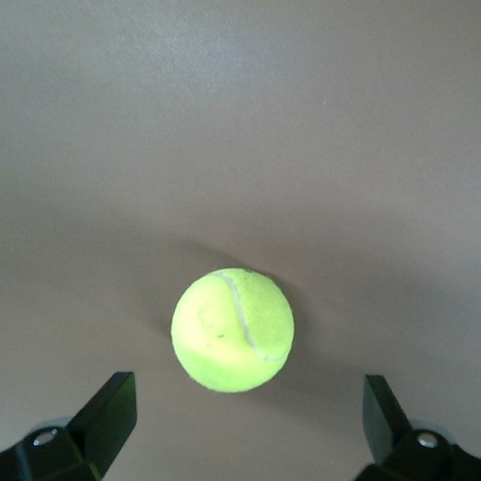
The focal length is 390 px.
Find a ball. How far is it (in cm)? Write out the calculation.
Position in the image: (232, 328)
Endpoints: (170, 330), (294, 330)
Size in the image = 294 - 170 = 124 px
Real size ≈ 6.3 cm
Distance = focal length · real size / size in the image = 390 · 6.3 / 124 = 19.8 cm
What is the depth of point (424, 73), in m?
0.210
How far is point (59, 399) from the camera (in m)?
0.256
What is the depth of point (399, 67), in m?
0.210
